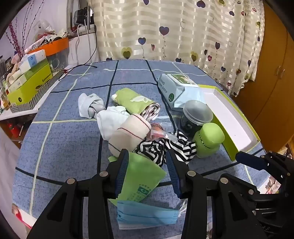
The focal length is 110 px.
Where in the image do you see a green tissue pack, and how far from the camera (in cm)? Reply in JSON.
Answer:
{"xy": [143, 176], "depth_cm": 16.7}

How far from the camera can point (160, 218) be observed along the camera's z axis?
0.11 metres

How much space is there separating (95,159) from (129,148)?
0.07 m

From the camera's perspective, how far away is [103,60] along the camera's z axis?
0.56 meters

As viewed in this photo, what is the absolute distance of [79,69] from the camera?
0.47 metres

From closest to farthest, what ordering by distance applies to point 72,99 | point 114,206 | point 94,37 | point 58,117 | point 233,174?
point 114,206 < point 233,174 < point 58,117 < point 72,99 < point 94,37

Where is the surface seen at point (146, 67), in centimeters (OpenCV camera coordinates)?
(0.0, -27.6, 51.1)

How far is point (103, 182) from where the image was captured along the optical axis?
6.9 centimetres

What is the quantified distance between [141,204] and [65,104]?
1.122 ft

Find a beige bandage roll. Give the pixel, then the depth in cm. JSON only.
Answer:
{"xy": [132, 130], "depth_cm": 18.2}

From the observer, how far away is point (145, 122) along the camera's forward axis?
0.19 metres

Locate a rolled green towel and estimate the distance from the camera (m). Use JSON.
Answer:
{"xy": [132, 99], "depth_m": 0.242}

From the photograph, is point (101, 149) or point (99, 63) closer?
point (101, 149)

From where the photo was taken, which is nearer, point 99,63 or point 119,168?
point 119,168

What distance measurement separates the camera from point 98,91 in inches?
13.33

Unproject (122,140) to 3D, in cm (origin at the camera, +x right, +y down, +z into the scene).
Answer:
(-3.9, 2.8, 17.7)

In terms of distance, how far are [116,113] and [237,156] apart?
229 millimetres

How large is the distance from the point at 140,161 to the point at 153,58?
0.67 meters

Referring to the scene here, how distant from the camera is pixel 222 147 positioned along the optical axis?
0.23m

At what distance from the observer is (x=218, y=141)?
0.560 feet
